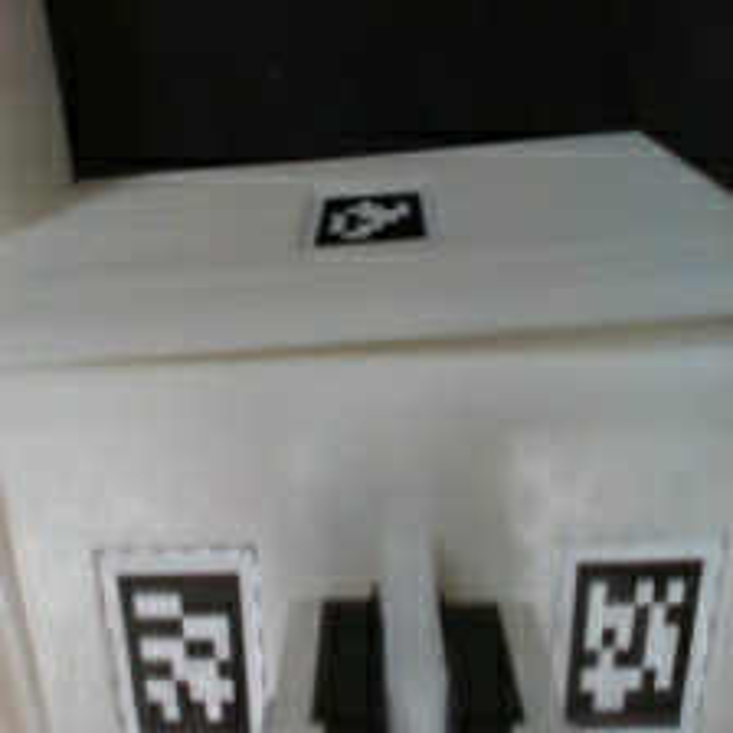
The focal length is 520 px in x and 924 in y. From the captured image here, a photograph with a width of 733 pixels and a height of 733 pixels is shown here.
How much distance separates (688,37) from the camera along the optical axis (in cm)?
11.7

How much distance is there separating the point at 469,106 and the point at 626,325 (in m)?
0.06

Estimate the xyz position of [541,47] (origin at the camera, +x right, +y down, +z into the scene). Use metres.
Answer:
(0.039, -0.040, 0.118)

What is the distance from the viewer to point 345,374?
0.08 meters

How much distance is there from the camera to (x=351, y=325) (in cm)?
7.5

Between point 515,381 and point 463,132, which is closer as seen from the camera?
point 515,381

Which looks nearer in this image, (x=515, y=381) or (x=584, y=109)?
(x=515, y=381)

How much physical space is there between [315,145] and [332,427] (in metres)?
0.06

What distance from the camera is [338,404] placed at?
77mm

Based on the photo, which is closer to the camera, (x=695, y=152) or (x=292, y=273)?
(x=292, y=273)

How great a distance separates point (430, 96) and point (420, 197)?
1.41 inches

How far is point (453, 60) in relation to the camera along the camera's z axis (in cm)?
11.9

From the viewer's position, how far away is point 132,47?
11.9 cm

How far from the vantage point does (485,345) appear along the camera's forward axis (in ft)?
0.24

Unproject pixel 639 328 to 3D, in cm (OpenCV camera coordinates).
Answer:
(3.8, -0.3, 7.4)

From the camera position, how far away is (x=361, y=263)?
0.276ft

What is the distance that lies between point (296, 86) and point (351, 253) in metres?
0.04

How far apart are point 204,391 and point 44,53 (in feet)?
0.25

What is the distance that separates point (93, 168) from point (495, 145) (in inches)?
3.82

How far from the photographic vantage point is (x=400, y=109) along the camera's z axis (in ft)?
0.40

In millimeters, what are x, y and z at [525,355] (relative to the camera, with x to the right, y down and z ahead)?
(22, 0, 75)
